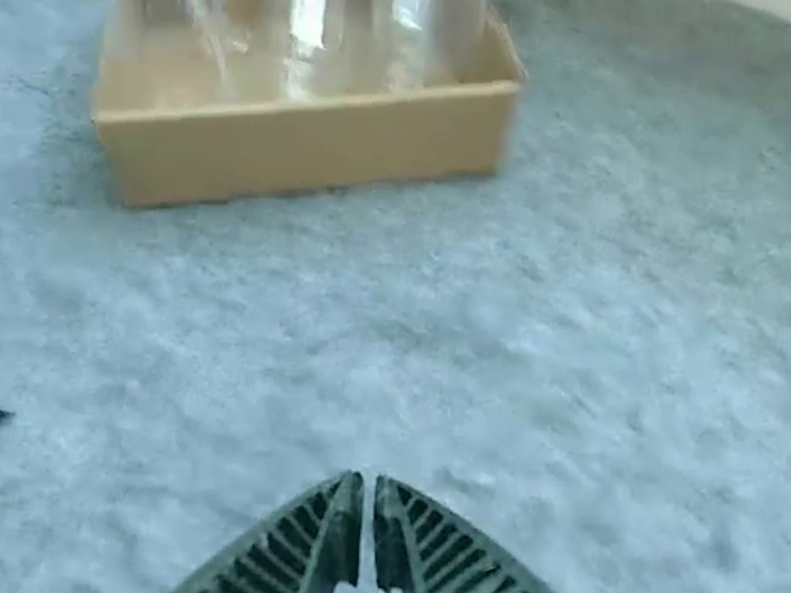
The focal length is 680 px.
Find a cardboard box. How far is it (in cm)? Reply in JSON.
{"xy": [308, 143], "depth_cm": 25.1}
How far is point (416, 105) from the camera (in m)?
0.246
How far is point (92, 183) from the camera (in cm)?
27.0
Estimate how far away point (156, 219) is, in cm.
25.9
